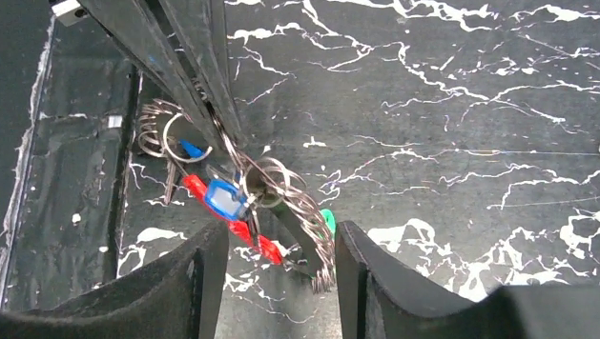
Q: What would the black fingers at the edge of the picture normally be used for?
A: They are gripper fingers, normally used for grasping and picking things up.
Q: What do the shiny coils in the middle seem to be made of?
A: They seem to be made of metal, probably wire.
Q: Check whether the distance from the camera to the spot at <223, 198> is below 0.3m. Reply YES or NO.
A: YES
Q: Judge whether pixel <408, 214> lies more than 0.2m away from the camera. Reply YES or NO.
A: YES
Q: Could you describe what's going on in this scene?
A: A tangle of shiny coils and rings with red, blue and green pieces lies near black gripper fingers. Below it is a dark surface with white, marble-like veins. Long dark bars reach in from the top left, and a black item with a seam-like edge lies along the left side.
